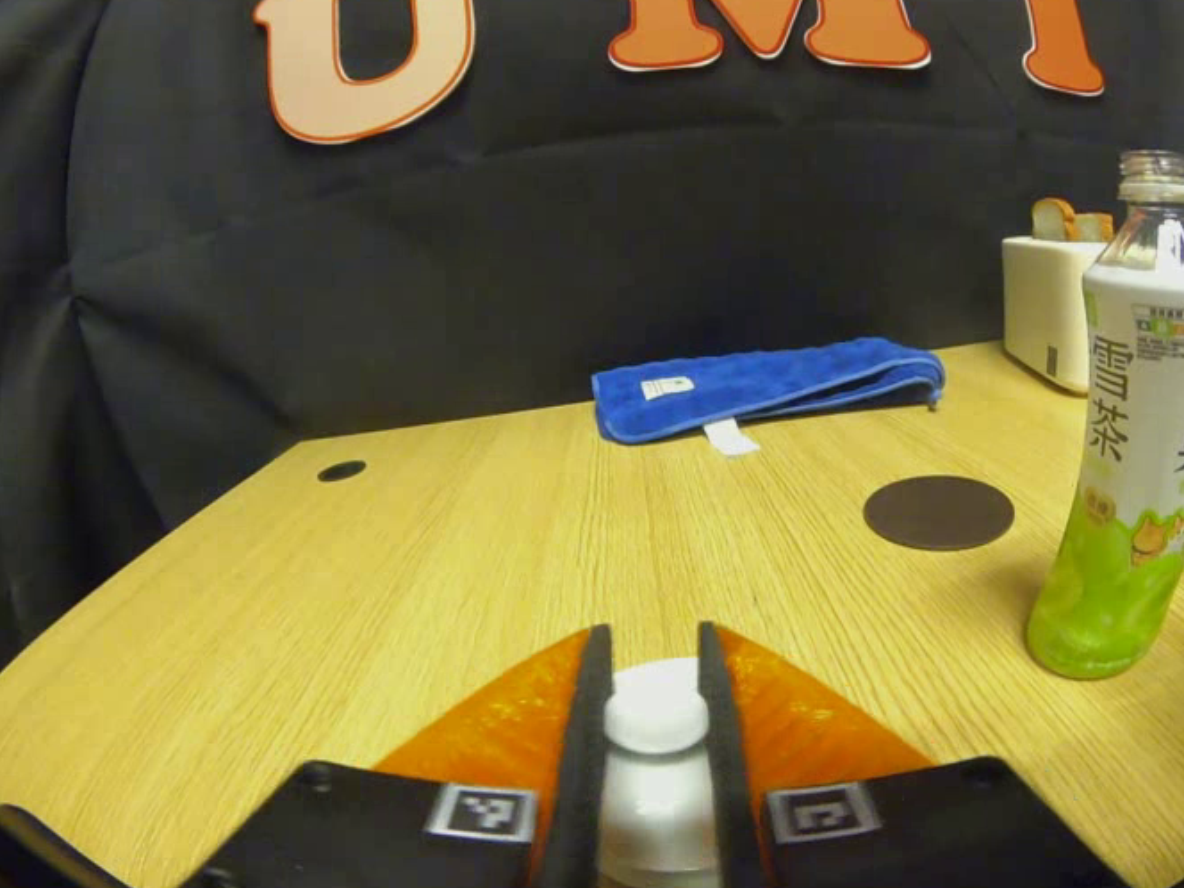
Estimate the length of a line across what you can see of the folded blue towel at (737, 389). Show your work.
Physical size ≈ 34.3 cm
Opposite edges: (598, 409), (938, 361)
Size in pixels = sqrt((938 - 598)^2 + (409 - 361)^2) = 343 px
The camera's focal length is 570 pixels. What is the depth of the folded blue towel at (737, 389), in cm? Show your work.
Distance from the camera = focal length * physical size / size in pixels = 570 * 34.3 / 343 = 57.0 cm
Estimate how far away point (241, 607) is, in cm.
28.7
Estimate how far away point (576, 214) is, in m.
0.57
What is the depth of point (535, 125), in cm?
52.9
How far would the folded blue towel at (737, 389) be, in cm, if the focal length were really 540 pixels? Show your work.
Distance from the camera = focal length * physical size / size in pixels = 540 * 34.3 / 343 = 54.0 cm
